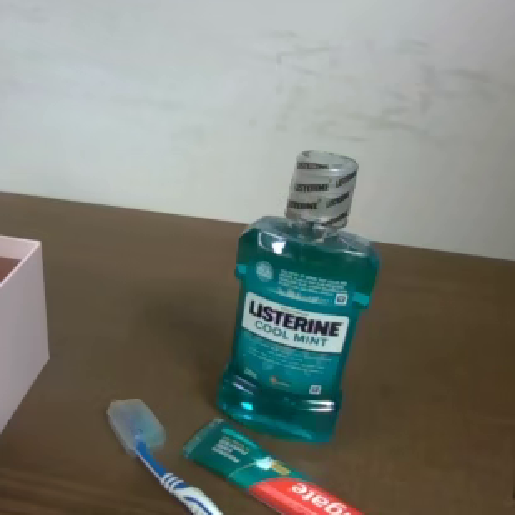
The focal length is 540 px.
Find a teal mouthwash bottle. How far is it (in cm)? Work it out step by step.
Position in the image: (306, 261)
Edge pixels: (239, 279), (364, 307)
Size in pixels = sqrt((364 - 239)**2 + (307 - 279)**2) = 128 px
Actual size ~ 6.9 cm
Depth = focal length * actual size / size in pixels = 540 * 6.9 / 128 = 29.1 cm
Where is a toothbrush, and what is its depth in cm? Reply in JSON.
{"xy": [132, 419], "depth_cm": 32.8}
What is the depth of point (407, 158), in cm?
57.9
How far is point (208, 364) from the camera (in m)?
0.40
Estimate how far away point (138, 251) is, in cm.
54.6
